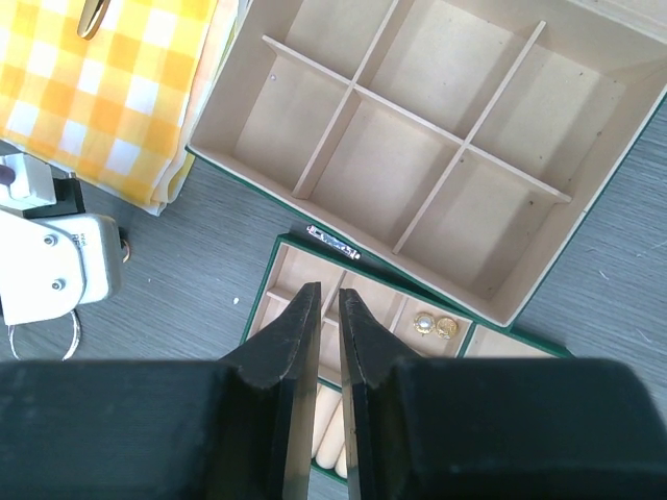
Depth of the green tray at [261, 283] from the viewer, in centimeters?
32.1 centimeters
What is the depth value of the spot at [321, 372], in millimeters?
301 millimeters
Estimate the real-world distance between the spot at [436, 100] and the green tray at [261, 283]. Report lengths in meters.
0.186 meters
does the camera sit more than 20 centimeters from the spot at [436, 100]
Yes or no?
yes
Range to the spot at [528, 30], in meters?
0.247 meters
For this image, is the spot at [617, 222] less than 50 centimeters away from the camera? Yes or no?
yes
